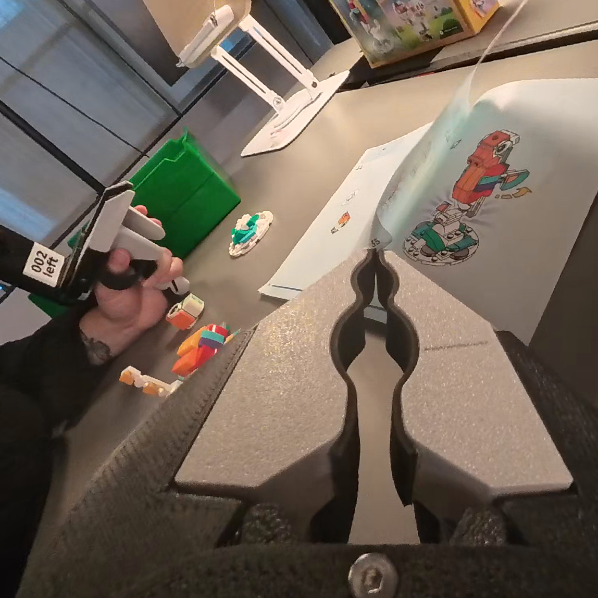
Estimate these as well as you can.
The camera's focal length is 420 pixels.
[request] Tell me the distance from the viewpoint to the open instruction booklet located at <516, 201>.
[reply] roughly 19.5 centimetres
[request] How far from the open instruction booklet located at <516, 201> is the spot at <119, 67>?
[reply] roughly 308.4 centimetres
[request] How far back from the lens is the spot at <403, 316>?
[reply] roughly 9.8 centimetres
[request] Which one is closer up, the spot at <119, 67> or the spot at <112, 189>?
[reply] the spot at <112, 189>
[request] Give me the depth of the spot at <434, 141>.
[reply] roughly 23.2 centimetres
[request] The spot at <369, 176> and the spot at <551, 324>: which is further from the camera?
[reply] the spot at <369, 176>
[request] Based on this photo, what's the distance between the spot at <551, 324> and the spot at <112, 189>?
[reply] roughly 36.0 centimetres
